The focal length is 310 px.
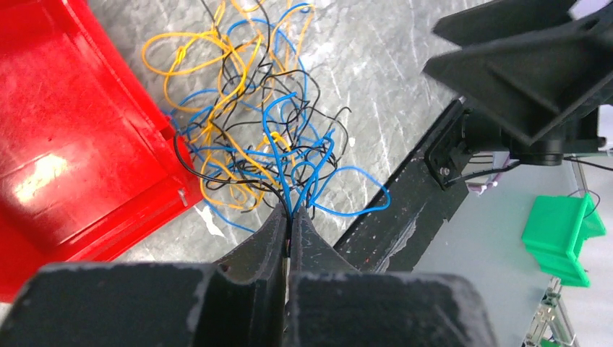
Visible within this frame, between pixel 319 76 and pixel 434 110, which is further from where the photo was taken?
pixel 434 110

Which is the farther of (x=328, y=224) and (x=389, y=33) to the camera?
(x=389, y=33)

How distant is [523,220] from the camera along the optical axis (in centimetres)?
58.0

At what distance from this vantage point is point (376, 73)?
0.372 m

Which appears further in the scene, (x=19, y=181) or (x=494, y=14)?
(x=494, y=14)

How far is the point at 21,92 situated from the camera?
0.670 feet

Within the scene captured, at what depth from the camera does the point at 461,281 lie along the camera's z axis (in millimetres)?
34

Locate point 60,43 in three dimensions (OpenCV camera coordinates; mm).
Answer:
(-170, -91, 213)

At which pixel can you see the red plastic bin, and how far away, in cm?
(72, 144), 22.0 cm

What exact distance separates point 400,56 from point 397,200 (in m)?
0.183

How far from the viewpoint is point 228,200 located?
28.4 cm

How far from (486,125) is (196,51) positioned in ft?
1.213

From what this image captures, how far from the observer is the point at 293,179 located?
0.314m

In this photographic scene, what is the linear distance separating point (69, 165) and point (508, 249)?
2.121 ft

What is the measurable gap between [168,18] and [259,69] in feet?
0.277

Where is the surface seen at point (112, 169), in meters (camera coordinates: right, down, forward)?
(-0.146, -0.005, 0.234)

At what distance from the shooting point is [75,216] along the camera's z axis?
0.732 ft

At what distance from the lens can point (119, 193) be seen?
0.777ft
